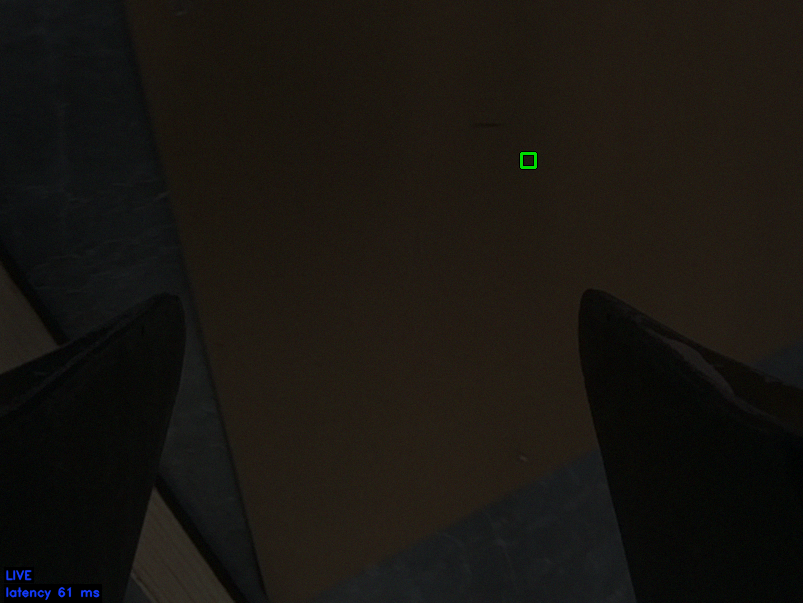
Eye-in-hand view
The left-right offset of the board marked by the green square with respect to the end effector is 5.0 cm right.
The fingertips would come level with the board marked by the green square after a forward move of 8.2 cm.
